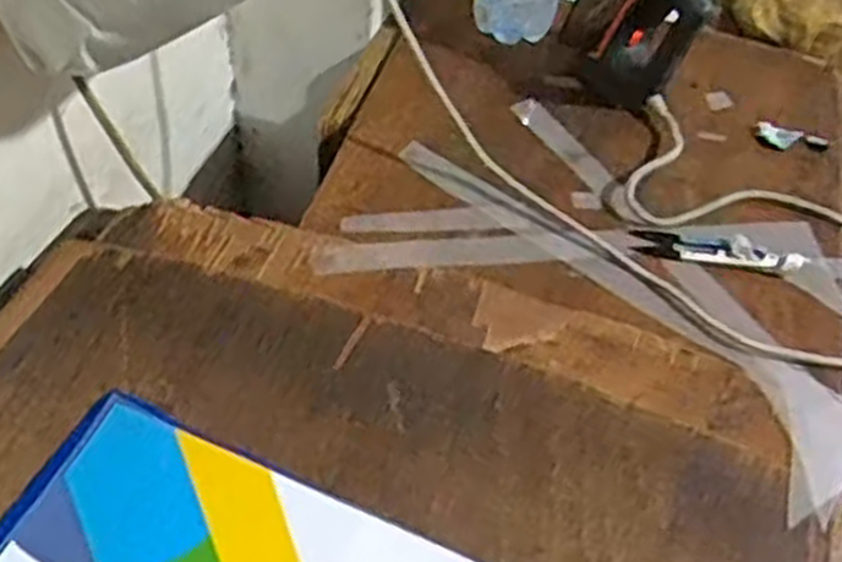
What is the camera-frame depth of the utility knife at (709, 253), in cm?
82.4
